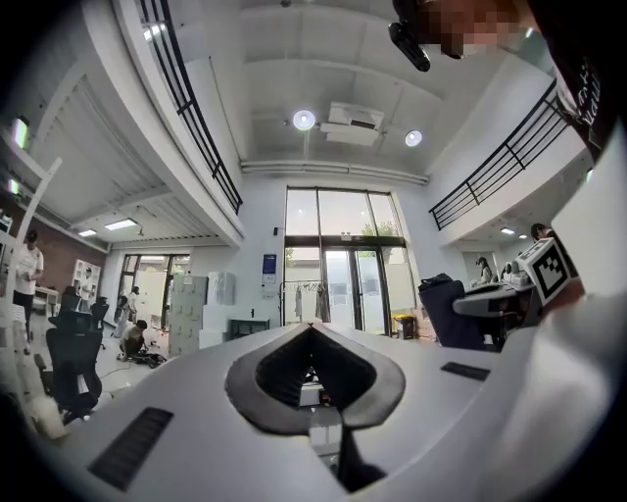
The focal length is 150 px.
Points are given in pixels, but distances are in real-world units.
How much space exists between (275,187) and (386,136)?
148.78 inches

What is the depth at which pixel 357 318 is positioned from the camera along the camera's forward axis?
3.114 metres

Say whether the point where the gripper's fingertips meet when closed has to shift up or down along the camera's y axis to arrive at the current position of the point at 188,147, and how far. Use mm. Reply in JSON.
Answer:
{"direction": "up", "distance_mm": 1247}

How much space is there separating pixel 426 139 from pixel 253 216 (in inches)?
227.86

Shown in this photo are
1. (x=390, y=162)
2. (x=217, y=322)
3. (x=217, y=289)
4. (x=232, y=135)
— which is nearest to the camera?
(x=217, y=322)

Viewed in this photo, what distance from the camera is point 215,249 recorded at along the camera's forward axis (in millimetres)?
3131

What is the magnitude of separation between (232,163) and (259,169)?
755 millimetres

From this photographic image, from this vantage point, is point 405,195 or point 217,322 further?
point 405,195

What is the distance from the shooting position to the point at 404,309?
10.525 ft

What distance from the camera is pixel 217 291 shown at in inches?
99.39

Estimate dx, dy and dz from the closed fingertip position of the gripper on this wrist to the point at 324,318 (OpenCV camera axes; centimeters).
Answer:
(29.5, 119.8, 251.6)

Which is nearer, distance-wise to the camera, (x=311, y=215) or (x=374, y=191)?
(x=311, y=215)

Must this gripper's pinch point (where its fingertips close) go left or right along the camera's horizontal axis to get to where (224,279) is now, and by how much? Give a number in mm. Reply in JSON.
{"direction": "left", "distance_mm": 1615}

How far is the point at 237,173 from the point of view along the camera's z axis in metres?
3.443

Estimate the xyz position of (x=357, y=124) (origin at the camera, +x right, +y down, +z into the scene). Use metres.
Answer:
(1.057, -2.783, 2.549)

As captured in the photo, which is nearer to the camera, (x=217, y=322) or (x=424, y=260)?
(x=217, y=322)

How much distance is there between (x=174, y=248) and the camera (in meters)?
3.099

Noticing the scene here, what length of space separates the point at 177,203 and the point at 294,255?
2553mm

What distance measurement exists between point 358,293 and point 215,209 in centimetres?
335.6

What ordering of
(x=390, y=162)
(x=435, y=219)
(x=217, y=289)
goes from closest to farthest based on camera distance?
(x=217, y=289) < (x=435, y=219) < (x=390, y=162)

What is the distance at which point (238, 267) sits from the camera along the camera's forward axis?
3.048m

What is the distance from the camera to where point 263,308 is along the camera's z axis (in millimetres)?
2824

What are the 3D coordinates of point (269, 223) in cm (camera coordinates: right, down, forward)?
(-93.4, -68.9, 347.6)

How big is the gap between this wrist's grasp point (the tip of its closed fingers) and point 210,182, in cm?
241.9

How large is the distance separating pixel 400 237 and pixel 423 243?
697 mm

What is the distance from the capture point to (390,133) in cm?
347.7

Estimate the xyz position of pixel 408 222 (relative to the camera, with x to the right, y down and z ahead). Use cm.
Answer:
(284.9, -84.6, 373.5)
